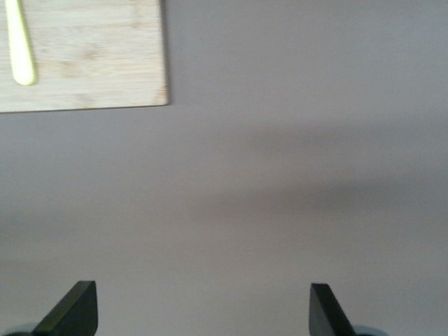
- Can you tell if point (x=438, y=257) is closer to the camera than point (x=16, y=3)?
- no
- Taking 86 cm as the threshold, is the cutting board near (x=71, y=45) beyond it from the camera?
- no
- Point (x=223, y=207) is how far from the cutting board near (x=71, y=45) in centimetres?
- 27.2 cm
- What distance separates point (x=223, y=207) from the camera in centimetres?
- 47.8 cm
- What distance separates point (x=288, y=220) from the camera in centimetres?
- 48.2 cm
